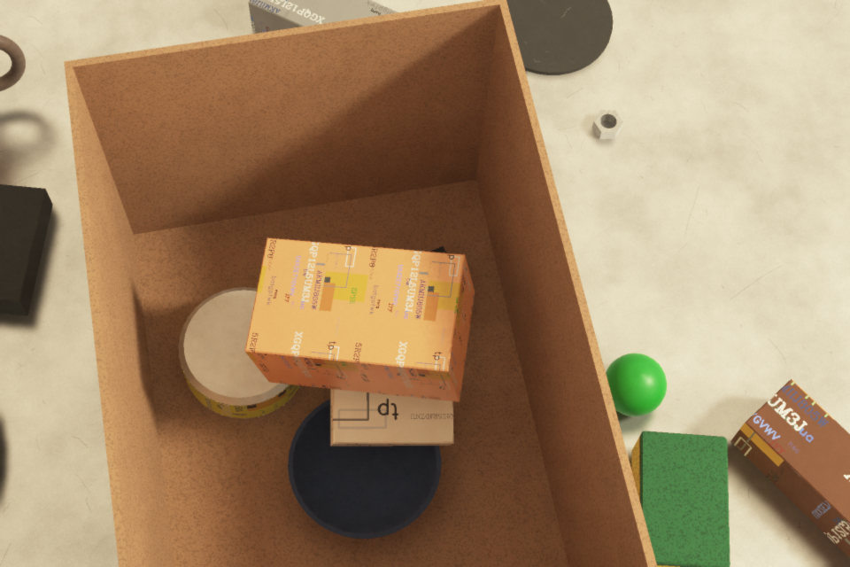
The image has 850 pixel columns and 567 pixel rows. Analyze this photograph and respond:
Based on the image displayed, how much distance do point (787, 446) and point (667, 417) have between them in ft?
0.28

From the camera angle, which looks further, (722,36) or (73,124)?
(722,36)

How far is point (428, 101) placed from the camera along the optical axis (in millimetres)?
903

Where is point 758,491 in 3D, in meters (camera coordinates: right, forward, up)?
(0.224, 0.930, -0.140)

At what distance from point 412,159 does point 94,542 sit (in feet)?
1.10

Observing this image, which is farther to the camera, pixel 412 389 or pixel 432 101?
pixel 432 101

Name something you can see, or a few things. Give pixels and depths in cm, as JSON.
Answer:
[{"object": "box", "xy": [362, 319], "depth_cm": 81.3}, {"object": "sponge", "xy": [683, 497], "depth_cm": 88.6}]

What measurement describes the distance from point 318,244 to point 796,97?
0.43 meters

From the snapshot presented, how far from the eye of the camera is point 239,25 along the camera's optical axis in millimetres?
1069

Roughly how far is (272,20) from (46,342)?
29.1cm

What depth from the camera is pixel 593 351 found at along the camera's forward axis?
730mm

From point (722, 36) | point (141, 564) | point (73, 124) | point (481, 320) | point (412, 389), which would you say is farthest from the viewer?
point (722, 36)

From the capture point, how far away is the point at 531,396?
93.4 centimetres

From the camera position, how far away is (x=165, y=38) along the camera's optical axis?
3.485 feet

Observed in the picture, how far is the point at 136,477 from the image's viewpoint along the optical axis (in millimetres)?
770

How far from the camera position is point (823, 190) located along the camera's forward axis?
1.03 metres

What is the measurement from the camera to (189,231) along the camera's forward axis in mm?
992

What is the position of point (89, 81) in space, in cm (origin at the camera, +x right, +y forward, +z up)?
(-19.6, 80.9, 11.8)
